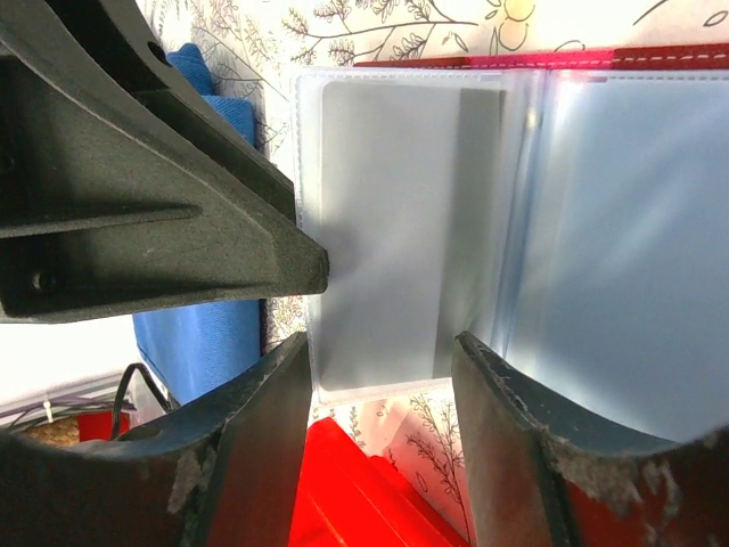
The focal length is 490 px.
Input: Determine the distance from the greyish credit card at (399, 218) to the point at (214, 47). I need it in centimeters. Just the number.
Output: 22.8
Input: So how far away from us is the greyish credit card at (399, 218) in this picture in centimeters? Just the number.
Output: 13.1
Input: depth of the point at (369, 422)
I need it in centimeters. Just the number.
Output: 23.0
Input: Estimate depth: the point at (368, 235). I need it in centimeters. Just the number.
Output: 13.1
